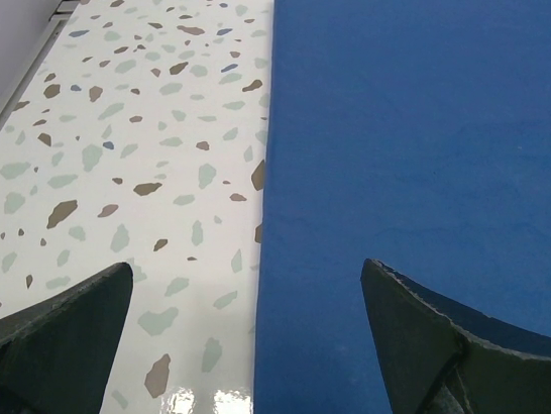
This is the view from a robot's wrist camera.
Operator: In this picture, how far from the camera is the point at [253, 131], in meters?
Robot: Approximately 0.296m.
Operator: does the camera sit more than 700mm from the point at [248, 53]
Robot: No.
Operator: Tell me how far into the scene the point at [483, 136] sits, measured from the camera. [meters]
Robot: Approximately 0.275m.
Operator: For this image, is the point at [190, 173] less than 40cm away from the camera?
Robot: Yes.
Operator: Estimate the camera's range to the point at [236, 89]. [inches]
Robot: Approximately 12.8in.
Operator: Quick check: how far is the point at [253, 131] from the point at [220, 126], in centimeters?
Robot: Approximately 2.7cm.
